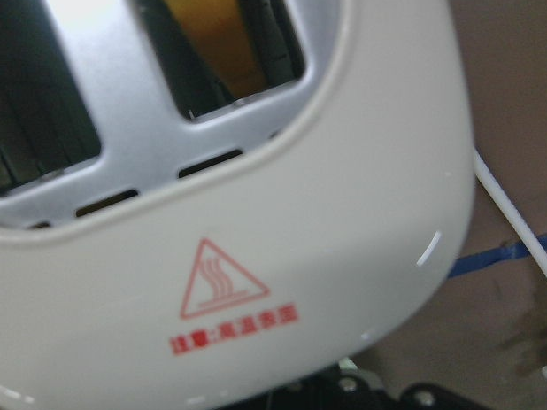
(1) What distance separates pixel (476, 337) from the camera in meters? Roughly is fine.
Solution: 0.25
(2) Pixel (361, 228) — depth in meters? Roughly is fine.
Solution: 0.08
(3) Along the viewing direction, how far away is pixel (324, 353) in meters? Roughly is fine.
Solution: 0.08
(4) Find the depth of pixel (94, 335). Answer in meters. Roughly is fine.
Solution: 0.08
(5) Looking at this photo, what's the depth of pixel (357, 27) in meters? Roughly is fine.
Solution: 0.07
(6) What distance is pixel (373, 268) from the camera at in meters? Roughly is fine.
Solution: 0.08
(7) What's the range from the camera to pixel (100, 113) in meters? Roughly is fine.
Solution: 0.08
